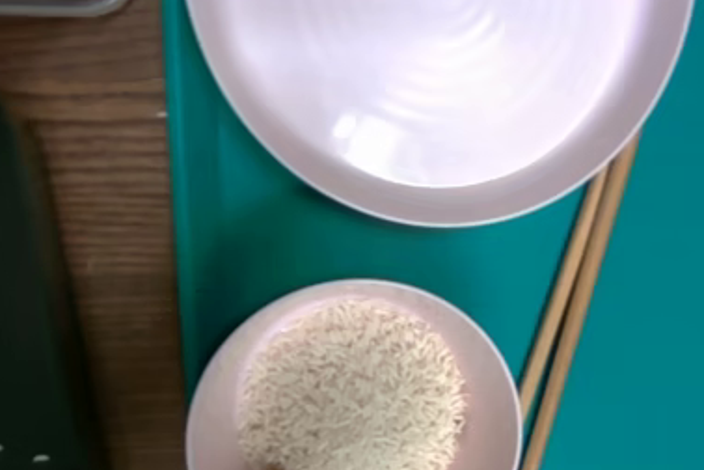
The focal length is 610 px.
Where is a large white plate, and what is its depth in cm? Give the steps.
Location: (446, 99)
Endpoints: (233, 106), (652, 106)
Apparent span = 652 - 233 = 419 px
Actual span ≈ 15.7 cm
Depth = focal length × actual span / apparent span = 610 × 15.7 / 419 = 22.9 cm
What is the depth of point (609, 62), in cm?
24.0
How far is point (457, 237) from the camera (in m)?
0.25
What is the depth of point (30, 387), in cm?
23.9
